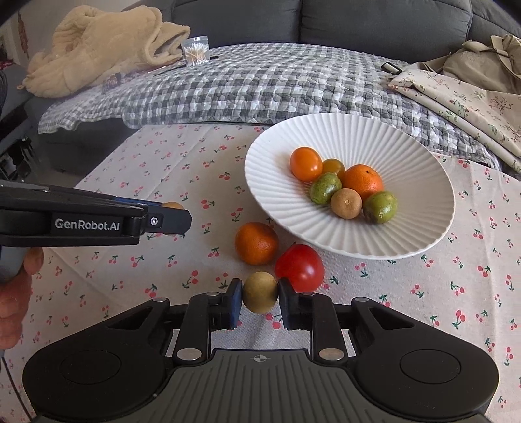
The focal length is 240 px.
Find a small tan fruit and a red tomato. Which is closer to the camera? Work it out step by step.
Small tan fruit: pixel (346, 201), depth ≈ 19.8 cm
Red tomato: pixel (301, 265), depth ≈ 17.1 cm
Compare the depths: 17.1 < 19.8
Closer: red tomato
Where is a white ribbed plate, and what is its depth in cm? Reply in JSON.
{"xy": [409, 170], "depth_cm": 23.1}
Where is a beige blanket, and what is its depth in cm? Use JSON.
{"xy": [125, 37], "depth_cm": 69.3}
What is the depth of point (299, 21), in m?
0.631
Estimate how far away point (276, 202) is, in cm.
20.2
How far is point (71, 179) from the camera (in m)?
1.017
